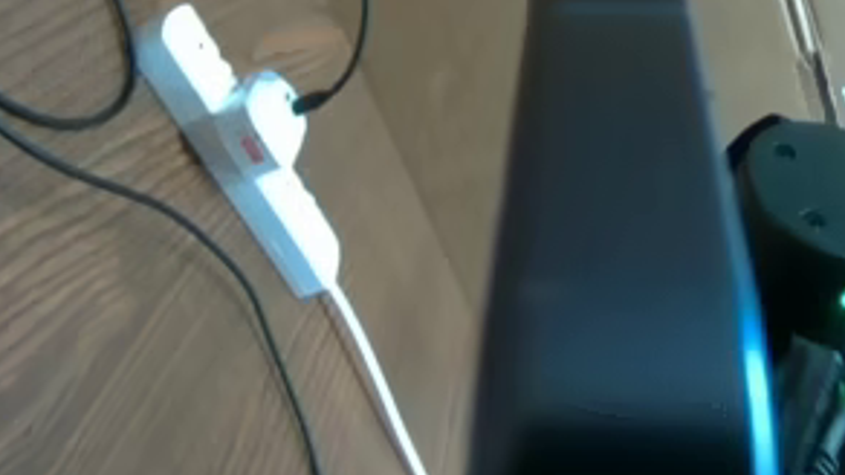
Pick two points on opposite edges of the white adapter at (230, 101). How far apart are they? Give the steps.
Real span ≈ 19.7 cm
Edge pixels: (169, 14), (337, 254)
Span in pixels = √((337 - 169)² + (254 - 14)²) = 293 px
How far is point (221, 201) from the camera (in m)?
0.584
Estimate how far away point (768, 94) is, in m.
0.969
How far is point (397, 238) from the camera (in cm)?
88.6
